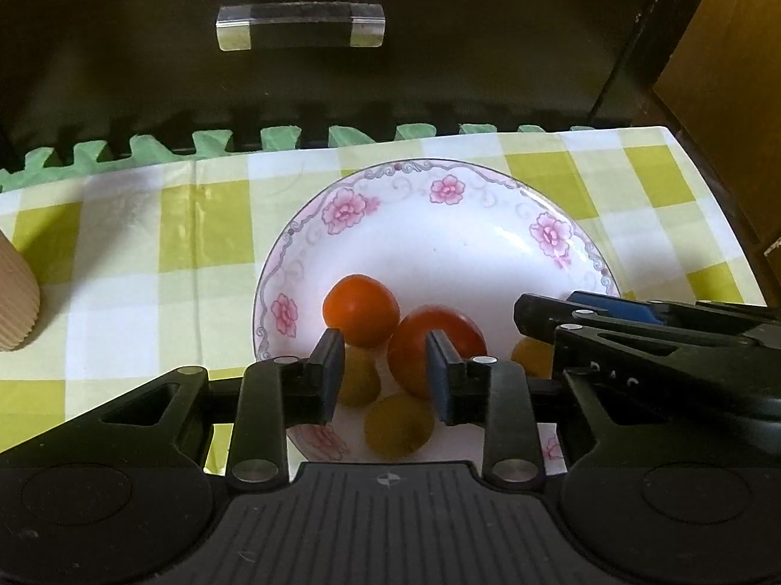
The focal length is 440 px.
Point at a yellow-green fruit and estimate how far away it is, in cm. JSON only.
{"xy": [398, 425], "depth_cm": 17.1}
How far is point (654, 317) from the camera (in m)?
0.158
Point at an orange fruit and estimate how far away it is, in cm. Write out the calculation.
Pixel: (360, 308)
Edge pixels: (333, 286), (389, 335)
Size in pixels = √((389 - 333)² + (335 - 286)²) = 74 px
Physical size ≈ 3.3 cm
Distance from the camera = focal length · physical size / size in pixels = 440 · 3.3 / 74 = 19.6 cm
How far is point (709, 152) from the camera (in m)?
0.661
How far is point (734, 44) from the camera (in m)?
0.548
